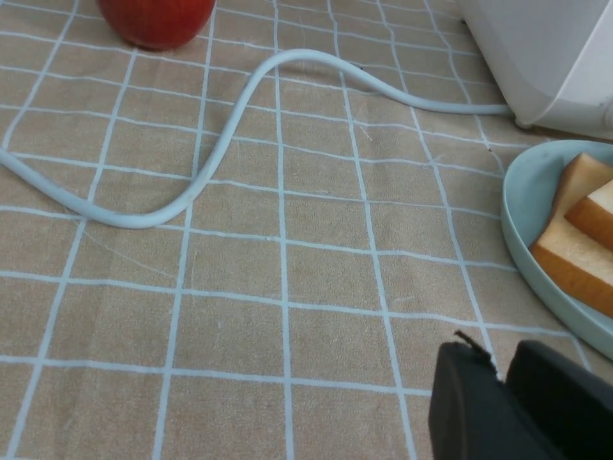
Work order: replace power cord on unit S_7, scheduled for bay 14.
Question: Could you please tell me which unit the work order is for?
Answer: Unit S_7.

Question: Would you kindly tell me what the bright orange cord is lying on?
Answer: The cord is pale blue-grey, not orange; it's on a checked cloth.

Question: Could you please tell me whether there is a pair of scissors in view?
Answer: No, there isn't.

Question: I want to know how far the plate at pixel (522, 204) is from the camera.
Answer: 33.6 cm

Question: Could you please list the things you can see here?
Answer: Bread slices, a light blue dish, a cord, a white object, a red round object, a checked cloth and dark gripper fingers.

